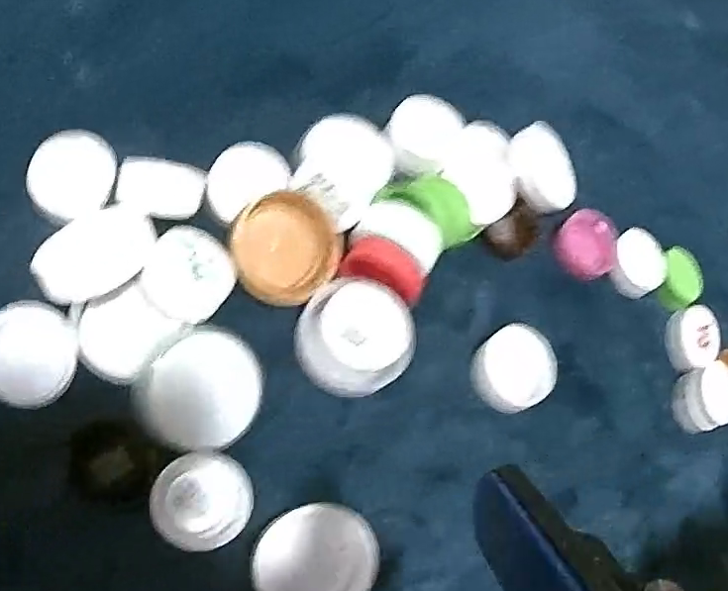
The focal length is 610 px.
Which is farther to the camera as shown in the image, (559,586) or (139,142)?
(139,142)

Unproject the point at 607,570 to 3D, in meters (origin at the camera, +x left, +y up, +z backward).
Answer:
(-0.038, -0.039, -0.079)

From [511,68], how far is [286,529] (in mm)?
252

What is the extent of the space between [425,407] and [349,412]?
0.030m

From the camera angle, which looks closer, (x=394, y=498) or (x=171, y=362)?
(x=171, y=362)

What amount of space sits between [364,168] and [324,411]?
0.091 metres

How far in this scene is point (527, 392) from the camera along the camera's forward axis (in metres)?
0.233

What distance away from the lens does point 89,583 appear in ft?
0.541

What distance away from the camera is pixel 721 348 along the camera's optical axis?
299 mm

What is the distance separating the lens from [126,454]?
178 mm

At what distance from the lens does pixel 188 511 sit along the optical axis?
0.174 metres

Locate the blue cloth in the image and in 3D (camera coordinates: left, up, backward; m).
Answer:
(329, 15), at (0.012, 0.135, -0.274)

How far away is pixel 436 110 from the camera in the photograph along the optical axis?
0.248 m

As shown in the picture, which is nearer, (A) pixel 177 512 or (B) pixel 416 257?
(A) pixel 177 512

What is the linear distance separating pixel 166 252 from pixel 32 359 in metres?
0.056

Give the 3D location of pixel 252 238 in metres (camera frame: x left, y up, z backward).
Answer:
(0.039, 0.020, -0.210)

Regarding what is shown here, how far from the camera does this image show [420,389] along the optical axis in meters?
0.226

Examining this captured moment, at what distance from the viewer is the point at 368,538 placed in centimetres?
19.1
